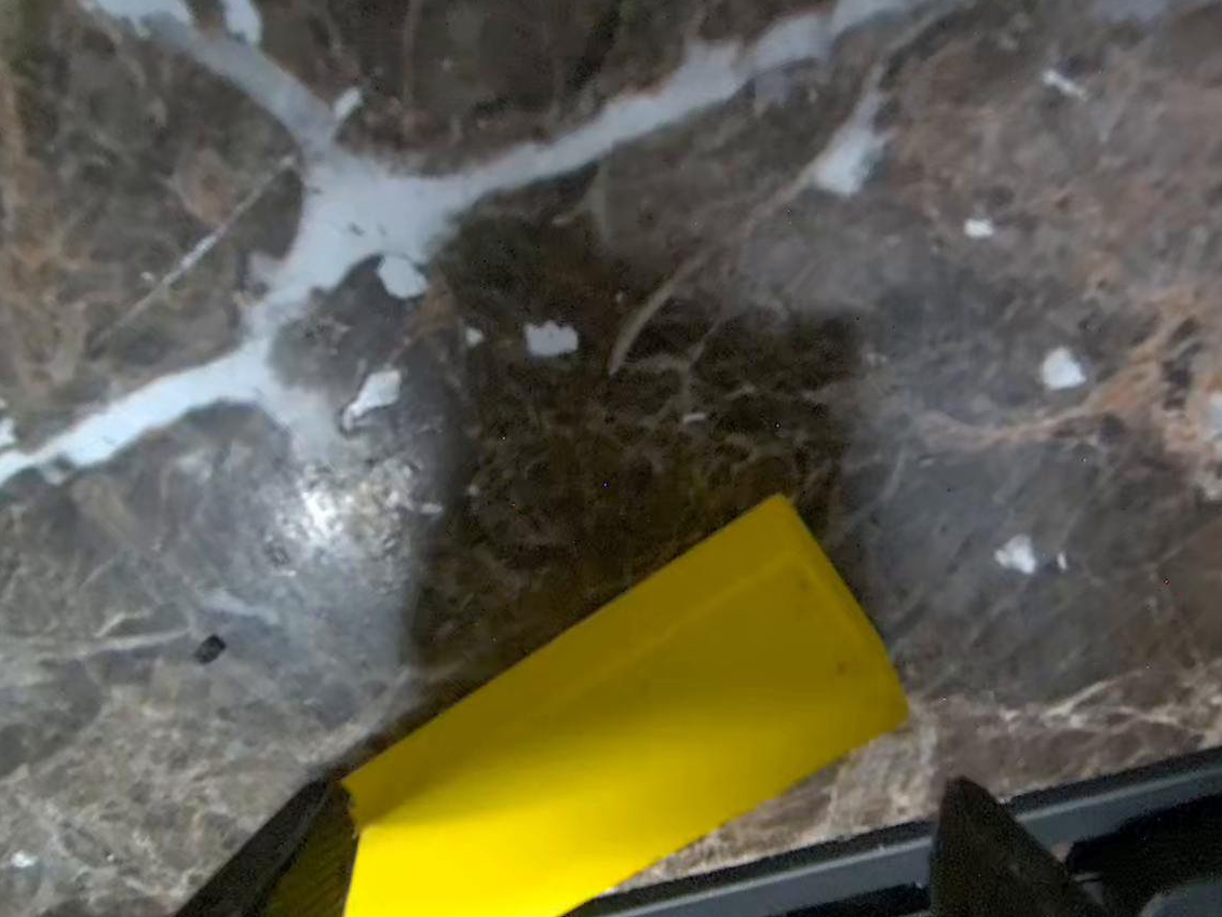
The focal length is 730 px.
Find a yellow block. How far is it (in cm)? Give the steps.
Position in the image: (721, 679)
Opposite edges: (522, 661), (651, 862)
Size in pixels = √((651 − 522)² + (862 − 661)²) = 239 px
Real size ≈ 3.2 cm
Depth = focal length × real size / size in pixels = 730 × 3.2 / 239 = 9.8 cm
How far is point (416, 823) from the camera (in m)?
0.101
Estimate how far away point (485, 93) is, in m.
0.083
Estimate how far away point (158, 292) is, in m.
0.090
